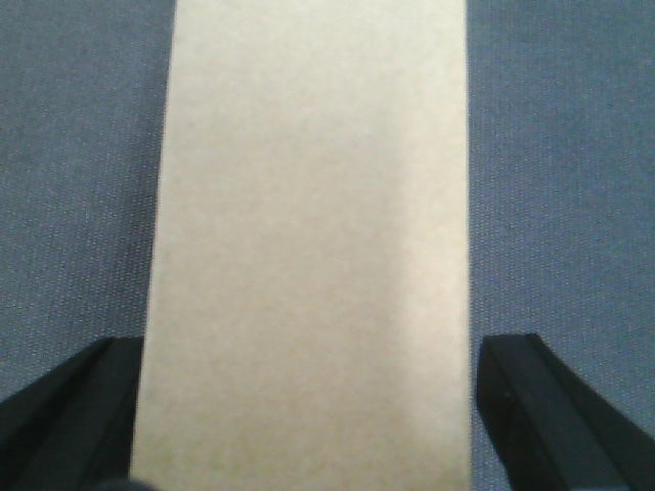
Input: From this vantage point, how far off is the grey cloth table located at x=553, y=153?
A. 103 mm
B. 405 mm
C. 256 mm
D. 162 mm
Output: C. 256 mm
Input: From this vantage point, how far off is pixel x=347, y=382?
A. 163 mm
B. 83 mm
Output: B. 83 mm
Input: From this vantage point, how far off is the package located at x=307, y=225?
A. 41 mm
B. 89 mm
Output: B. 89 mm
